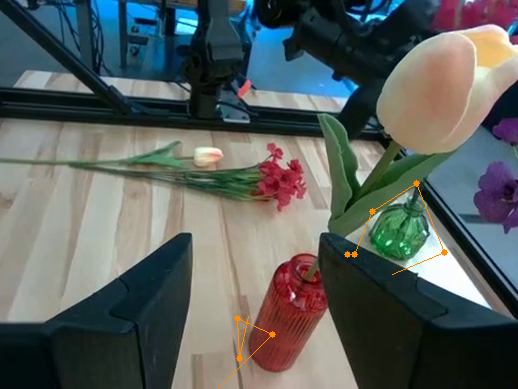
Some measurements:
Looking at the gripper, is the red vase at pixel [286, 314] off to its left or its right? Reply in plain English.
Looks like right.
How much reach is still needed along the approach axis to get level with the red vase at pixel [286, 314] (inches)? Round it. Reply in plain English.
5 in along the approach axis.
